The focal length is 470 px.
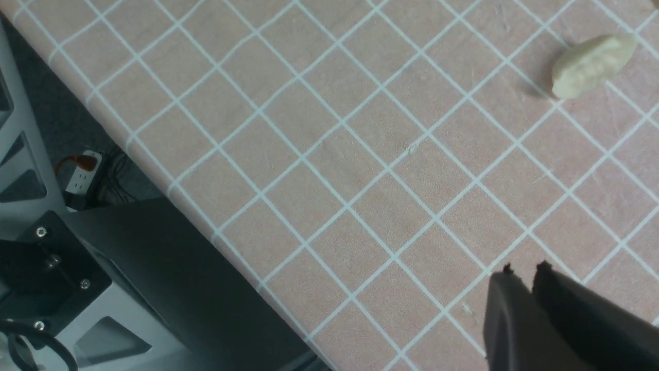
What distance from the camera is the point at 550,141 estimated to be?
12.96 inches

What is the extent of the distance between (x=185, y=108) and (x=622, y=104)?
315 millimetres

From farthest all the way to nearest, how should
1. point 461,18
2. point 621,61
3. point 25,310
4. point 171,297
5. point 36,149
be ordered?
point 171,297 → point 36,149 → point 461,18 → point 621,61 → point 25,310

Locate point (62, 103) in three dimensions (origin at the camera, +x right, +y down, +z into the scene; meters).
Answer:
(-0.780, -0.254, 1.320)

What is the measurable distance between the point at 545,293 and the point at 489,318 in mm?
13

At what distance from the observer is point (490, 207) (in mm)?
323

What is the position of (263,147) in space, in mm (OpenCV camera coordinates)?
(-55, -34, 339)

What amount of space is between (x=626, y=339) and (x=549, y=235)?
253 millimetres

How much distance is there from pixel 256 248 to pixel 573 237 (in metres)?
0.216

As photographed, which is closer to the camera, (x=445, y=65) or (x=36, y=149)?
(x=445, y=65)

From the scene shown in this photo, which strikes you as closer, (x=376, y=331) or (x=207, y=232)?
(x=376, y=331)

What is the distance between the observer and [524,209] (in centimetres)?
32.2

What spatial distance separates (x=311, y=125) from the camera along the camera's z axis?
0.339 m

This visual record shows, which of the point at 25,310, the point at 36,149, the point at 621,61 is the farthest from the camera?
the point at 36,149

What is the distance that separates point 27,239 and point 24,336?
67 millimetres

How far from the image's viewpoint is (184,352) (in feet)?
1.705

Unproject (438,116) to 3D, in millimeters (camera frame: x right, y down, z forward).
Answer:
(72, -56, 337)

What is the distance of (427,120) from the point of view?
0.337 m

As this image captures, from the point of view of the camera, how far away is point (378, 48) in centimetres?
34.8

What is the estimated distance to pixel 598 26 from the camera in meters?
0.343

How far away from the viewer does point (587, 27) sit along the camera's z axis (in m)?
0.344

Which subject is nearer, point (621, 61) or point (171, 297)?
point (621, 61)

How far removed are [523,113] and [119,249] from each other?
52.7 centimetres
